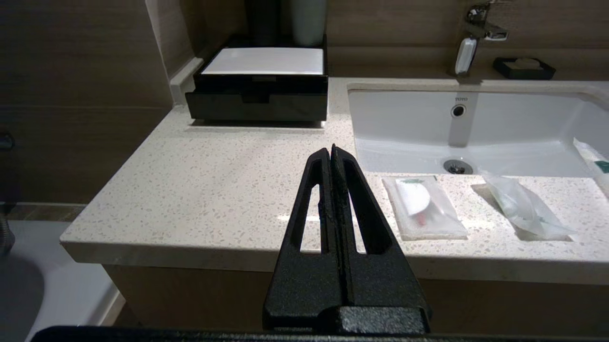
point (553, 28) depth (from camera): 0.64 m
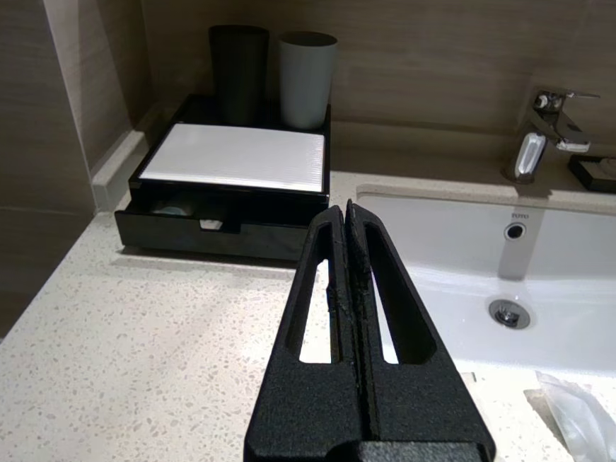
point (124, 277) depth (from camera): 0.46 m
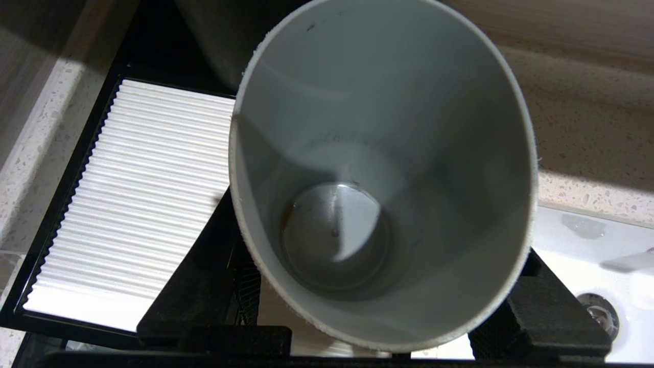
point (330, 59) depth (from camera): 0.07 m
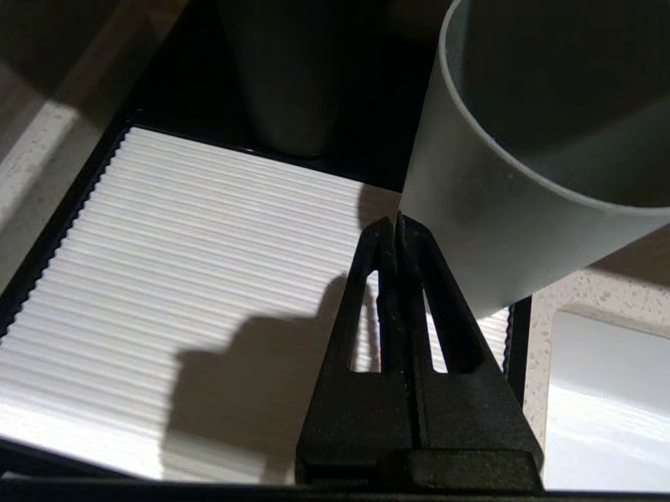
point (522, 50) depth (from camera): 0.13 m
